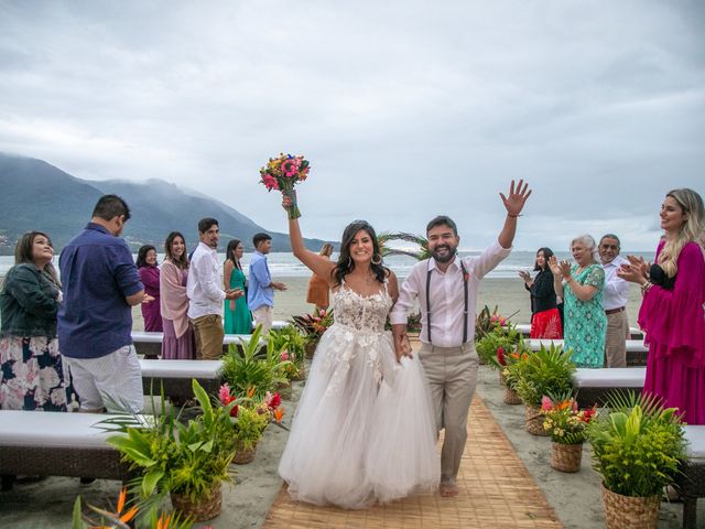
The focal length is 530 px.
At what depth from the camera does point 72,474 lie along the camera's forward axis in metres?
3.49

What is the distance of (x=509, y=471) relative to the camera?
4.45 meters

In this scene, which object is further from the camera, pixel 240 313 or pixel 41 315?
pixel 240 313

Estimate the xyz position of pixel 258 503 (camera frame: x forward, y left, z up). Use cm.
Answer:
(388, 69, -175)

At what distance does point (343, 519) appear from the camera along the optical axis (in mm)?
3561

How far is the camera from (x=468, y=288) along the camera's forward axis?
3.95 metres

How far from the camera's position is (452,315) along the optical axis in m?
3.95

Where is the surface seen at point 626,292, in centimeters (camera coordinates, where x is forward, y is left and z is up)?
(614, -318, -33)

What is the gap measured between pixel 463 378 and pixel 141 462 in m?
2.25

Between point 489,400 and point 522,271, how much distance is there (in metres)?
2.42

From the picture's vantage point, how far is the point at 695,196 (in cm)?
387

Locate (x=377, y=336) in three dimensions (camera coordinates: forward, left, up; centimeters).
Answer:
(406, -19, -55)

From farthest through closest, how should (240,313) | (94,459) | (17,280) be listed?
1. (240,313)
2. (17,280)
3. (94,459)

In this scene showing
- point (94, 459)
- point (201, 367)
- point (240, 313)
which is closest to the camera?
point (94, 459)

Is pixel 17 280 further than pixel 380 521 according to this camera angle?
Yes

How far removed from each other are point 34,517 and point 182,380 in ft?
5.89

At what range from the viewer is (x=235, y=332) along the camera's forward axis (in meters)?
8.77

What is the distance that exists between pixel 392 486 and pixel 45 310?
10.4 ft

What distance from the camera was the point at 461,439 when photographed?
13.0 feet

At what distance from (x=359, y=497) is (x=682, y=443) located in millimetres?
2117

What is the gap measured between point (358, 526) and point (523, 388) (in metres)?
2.72

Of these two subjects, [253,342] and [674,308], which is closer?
[674,308]

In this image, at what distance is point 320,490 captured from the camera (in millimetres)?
3676
